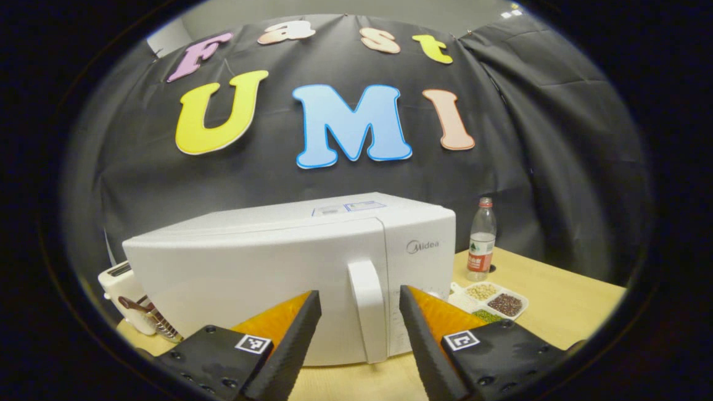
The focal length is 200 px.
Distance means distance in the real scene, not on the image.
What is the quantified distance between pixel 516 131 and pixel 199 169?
1.356 m

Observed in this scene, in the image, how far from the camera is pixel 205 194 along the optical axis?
461mm

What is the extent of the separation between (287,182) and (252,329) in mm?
491

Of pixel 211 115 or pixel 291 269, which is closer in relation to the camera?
pixel 291 269

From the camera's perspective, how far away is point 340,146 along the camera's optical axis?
1.834 ft

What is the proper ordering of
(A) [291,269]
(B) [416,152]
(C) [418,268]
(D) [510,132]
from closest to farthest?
(A) [291,269]
(C) [418,268]
(B) [416,152]
(D) [510,132]

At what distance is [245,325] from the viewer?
0.082m

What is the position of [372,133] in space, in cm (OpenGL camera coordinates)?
(5.1, 23.6, -57.9)

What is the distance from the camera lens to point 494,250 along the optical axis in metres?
0.541

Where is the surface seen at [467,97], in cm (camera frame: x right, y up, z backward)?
(50.0, 53.2, -67.3)

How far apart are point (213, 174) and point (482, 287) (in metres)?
0.791

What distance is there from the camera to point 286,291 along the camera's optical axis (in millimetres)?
148

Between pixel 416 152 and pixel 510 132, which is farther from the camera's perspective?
pixel 510 132

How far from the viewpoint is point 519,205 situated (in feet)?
2.203

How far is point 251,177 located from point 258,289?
0.445 meters

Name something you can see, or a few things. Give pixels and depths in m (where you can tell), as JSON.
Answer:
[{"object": "toaster", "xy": [129, 297]}, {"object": "microwave oven", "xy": [280, 266], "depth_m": 0.146}, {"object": "vertical door handle", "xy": [367, 309]}, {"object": "bottle", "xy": [481, 238], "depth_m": 0.372}]

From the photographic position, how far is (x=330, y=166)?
0.556 m

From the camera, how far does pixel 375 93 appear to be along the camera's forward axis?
575 mm
